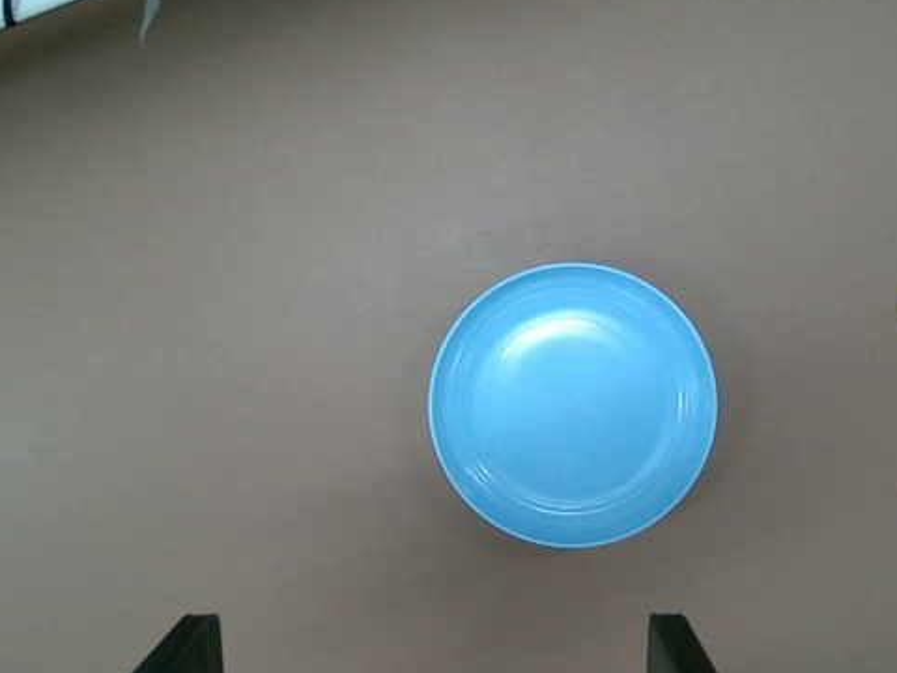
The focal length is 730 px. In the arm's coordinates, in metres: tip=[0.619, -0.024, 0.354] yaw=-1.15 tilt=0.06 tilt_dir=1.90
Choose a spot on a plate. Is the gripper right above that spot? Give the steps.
Plate: pixel (574, 386)
Where the gripper would land: (498, 400)
Offset right in the picture: about 0.055 m
Offset up in the picture: about 0.010 m
Picture right, in the arm's axes = (cos(yaw), sin(yaw)) = (cos(-1.15), sin(-1.15)) = (0.408, -0.913)
Picture up, in the arm's axes = (-sin(yaw), cos(yaw)) = (0.913, 0.408)
Move = offset right * picture right + offset up * picture up = 0.055 * (0.408, -0.913) + 0.010 * (0.913, 0.408) = (0.032, -0.046) m
Target = tip + move = (0.619, -0.024) + (0.032, -0.046) = (0.651, -0.070) m
Length of the move = sqrt(0.032^2 + (-0.046)^2) = 0.056 m
Lined up (within 0.02 m)? 0.056 >= 0.02, so no
